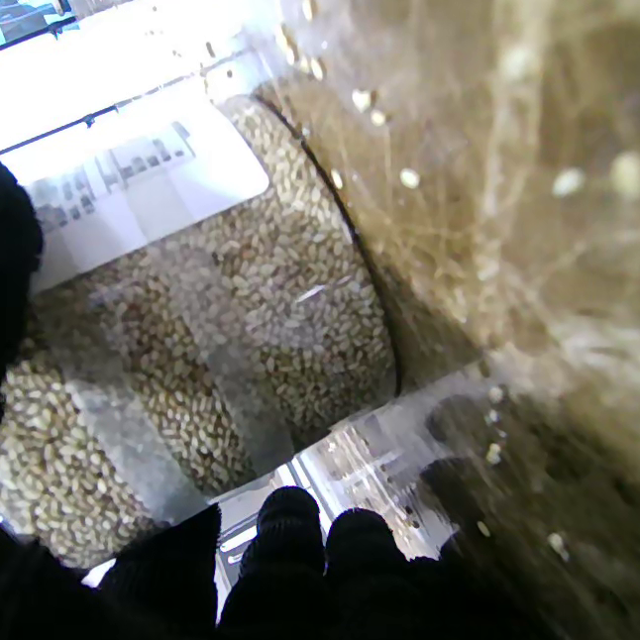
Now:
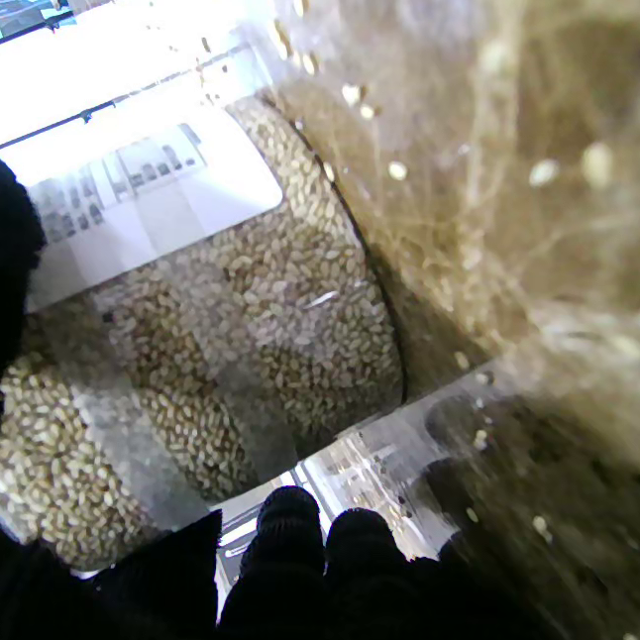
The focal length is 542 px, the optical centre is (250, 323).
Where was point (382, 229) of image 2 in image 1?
[392, 238]
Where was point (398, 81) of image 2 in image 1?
[412, 87]
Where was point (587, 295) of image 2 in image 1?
[613, 310]
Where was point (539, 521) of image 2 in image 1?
[555, 538]
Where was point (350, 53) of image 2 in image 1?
[360, 58]
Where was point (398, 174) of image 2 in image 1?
[410, 182]
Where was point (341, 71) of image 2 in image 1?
[351, 77]
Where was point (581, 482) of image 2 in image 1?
[601, 501]
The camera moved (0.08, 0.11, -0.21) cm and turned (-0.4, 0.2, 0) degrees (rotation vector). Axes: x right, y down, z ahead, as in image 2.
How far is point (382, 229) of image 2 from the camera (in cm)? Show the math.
Match in image 1: (392, 238)
Lens distortion: small
Corrected for the turn = (392, 238) rotated by (0.4, -0.2, 0) degrees = (390, 234)
Parallax in x = 390 - 382 = 8 px, too small to triangulate
Depth ≈ 8.7 cm
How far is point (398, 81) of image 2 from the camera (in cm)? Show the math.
Match in image 1: (412, 87)
Lens distortion: small
Corrected for the turn = (412, 87) rotated by (0.4, -0.2, 0) degrees = (410, 83)
Parallax in x = 410 - 398 = 12 px
Pixels from centre = 410 - 250 = 160 px
Depth = (focal length · move right - pixels from centre · move ahead) / parallax = (542 · 0.08 - 160 · (-0.21)) / 12 = (43.36 - (-33.6)) / 12 = 76.96 / 12 = 6.4 cm
